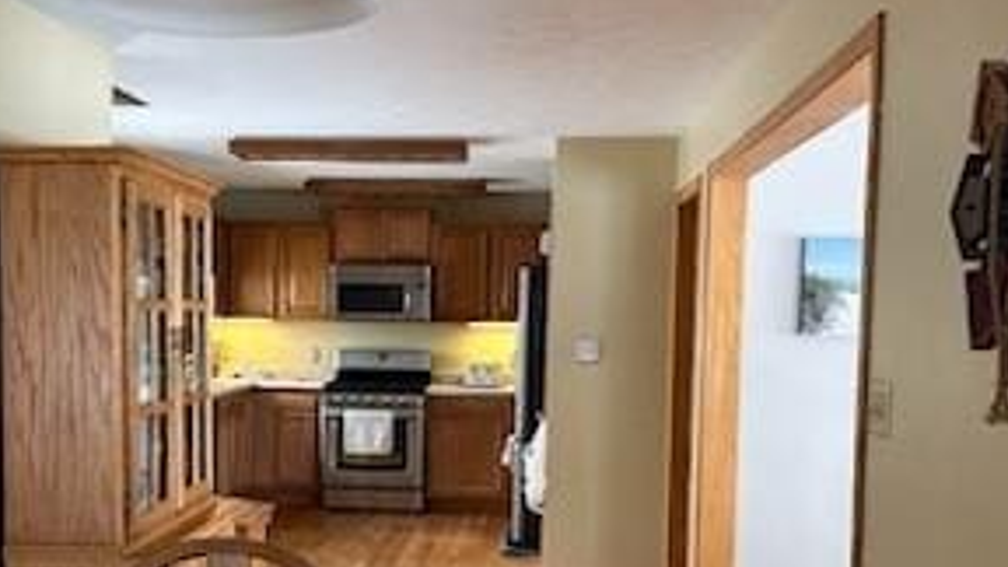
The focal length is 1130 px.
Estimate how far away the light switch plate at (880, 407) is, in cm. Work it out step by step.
Endpoints: (880, 377), (880, 437)
Actual span ≈ 11.7 cm
Apparent span = 437 − 377 = 60 px
Distance = focal length × actual span / apparent span = 1130 × 11.7 / 60 = 220.3 cm
